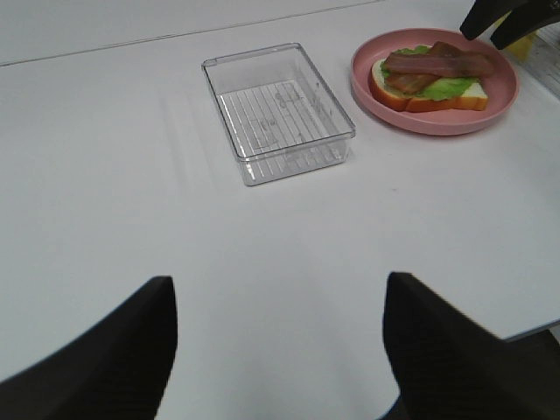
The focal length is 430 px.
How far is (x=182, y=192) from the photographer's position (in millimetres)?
473

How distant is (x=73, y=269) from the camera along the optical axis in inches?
16.19

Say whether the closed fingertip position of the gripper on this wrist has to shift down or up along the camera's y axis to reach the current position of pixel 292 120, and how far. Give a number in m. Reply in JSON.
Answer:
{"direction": "up", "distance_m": 0.121}

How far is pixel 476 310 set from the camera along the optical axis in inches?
14.88

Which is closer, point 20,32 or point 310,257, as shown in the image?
point 310,257

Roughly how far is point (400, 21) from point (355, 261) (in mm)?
465

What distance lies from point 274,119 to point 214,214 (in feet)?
0.540

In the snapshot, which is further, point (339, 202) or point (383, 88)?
point (383, 88)

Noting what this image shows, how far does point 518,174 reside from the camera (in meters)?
0.482

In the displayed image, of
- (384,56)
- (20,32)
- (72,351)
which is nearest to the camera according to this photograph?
(72,351)

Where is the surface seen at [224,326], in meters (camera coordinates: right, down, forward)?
(-0.046, 0.117, 0.371)

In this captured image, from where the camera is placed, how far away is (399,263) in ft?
1.344

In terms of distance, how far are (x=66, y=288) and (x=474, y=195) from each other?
417 mm

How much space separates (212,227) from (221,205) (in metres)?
0.030

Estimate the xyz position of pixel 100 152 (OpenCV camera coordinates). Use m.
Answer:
(-0.211, -0.045, 0.516)

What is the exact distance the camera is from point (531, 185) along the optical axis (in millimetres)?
471

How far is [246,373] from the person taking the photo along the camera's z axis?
0.346m

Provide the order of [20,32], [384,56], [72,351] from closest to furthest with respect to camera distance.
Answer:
[72,351]
[384,56]
[20,32]

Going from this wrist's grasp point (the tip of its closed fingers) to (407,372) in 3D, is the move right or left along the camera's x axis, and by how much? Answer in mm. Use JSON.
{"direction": "right", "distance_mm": 31}

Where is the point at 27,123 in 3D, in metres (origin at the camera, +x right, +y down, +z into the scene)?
(-0.318, -0.085, 0.553)

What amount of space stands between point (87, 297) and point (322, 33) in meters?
0.513

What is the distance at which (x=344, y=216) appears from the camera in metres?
0.447

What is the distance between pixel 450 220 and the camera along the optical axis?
0.443 m

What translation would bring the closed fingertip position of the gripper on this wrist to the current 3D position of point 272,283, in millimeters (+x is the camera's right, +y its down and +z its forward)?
(-5, 53, 277)

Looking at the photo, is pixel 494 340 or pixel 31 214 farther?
pixel 31 214

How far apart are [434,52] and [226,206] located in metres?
0.352

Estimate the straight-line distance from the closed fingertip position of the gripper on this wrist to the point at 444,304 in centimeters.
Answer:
4.4
